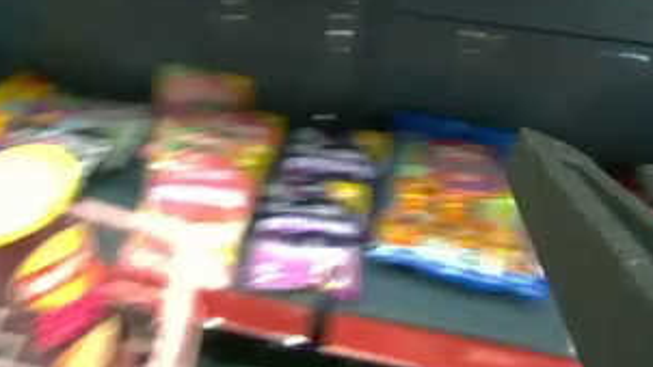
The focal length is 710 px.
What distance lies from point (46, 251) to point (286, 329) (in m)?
0.382

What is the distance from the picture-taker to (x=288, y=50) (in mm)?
847

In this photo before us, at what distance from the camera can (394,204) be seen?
0.769 metres

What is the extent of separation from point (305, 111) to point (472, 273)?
30.4 centimetres

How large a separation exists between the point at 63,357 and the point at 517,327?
456 mm

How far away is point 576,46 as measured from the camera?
2.706 feet

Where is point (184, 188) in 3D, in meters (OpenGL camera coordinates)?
(-0.152, -0.007, -0.742)

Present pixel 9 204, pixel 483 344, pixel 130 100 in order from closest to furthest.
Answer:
pixel 9 204, pixel 483 344, pixel 130 100

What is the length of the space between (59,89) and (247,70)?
0.870 feet

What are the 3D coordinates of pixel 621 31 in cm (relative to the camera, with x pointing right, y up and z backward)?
(30.1, 16.0, -81.0)

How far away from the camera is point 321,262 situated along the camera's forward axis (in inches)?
28.21

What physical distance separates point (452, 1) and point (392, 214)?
9.46 inches

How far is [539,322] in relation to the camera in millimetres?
727

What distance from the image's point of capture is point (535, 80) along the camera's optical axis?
2.810ft

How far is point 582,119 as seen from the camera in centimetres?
89.0

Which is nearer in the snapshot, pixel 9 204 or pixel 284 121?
pixel 9 204

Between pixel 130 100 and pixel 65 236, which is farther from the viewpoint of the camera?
pixel 130 100

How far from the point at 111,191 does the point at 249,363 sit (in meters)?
0.394

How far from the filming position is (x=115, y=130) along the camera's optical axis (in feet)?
2.715

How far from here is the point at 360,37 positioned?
32.70 inches

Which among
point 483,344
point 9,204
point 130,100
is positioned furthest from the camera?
point 130,100

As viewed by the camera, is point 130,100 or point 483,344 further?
point 130,100

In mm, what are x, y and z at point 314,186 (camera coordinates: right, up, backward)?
(-16, -4, -796)
